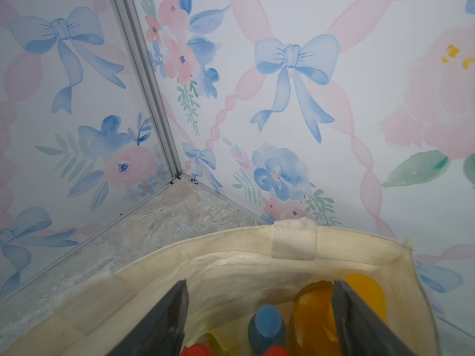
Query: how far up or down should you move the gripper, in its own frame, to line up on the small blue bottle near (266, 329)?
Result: down 6.4 inches
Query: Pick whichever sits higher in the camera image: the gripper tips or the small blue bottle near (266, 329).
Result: the gripper tips
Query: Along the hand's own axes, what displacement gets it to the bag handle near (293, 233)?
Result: right 1.0 inches, then down 1.2 inches, then forward 2.9 inches
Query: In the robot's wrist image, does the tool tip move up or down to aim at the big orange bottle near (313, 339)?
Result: down
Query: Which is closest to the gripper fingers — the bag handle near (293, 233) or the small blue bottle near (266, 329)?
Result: bag handle
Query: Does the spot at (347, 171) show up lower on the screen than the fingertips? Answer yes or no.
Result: no
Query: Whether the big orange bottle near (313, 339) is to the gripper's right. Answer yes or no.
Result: yes
